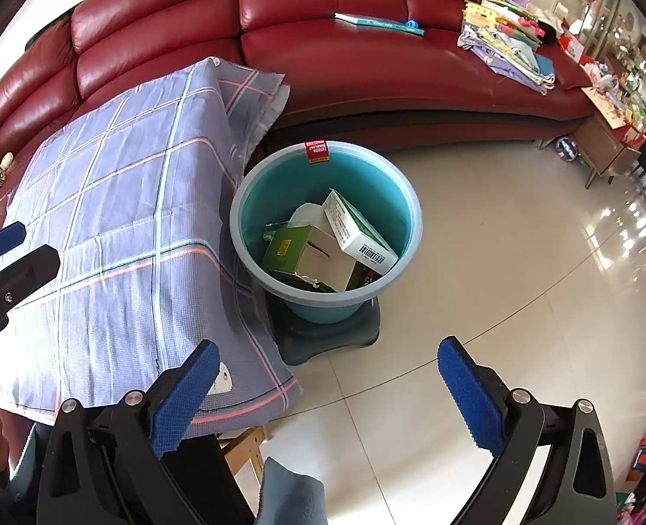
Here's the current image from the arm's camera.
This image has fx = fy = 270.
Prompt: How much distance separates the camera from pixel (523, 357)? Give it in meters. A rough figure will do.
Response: 0.63 meters

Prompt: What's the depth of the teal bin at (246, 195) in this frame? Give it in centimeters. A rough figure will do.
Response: 33 centimeters

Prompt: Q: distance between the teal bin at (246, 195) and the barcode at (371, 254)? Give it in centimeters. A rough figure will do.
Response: 17 centimeters

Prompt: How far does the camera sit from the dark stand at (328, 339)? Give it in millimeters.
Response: 572 millimeters

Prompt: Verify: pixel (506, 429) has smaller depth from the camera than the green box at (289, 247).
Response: Yes

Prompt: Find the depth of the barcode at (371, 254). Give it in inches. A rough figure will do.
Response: 12 inches

